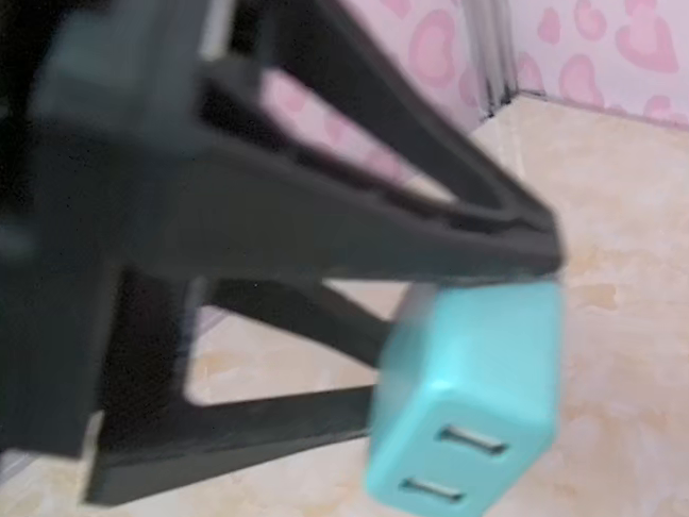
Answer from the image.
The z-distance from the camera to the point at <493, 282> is one hundred eighteen millimetres.
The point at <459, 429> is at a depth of one hundred fourteen millimetres.
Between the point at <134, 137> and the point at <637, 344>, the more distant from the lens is the point at <637, 344>.
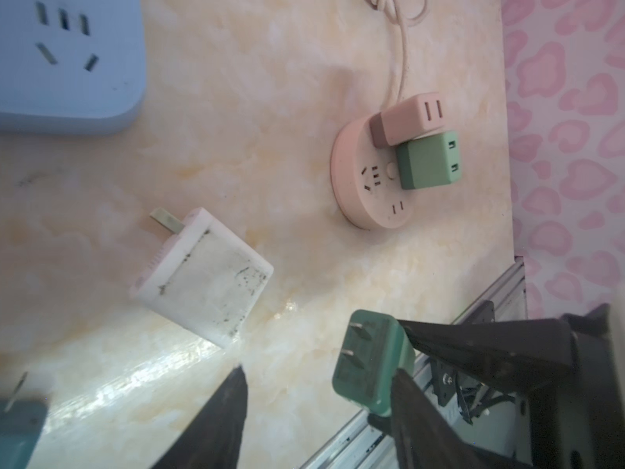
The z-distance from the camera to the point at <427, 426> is sixty-six millimetres.
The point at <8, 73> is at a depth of ninety-nine millimetres.
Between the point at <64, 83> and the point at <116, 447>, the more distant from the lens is the point at <116, 447>.
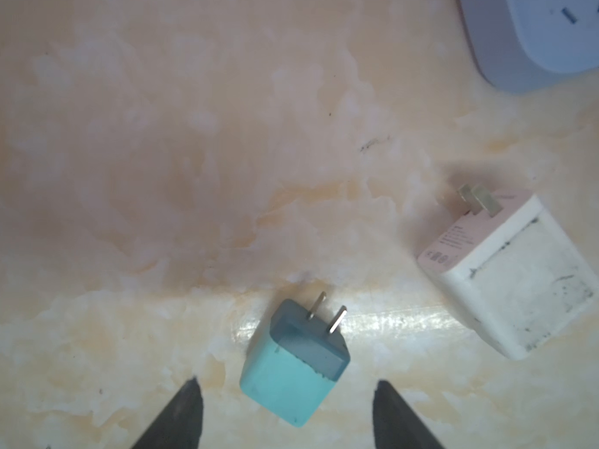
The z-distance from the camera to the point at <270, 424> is one hundred seventy-two millimetres.
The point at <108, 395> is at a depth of one hundred sixty-five millimetres.
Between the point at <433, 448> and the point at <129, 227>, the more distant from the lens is the point at <129, 227>.
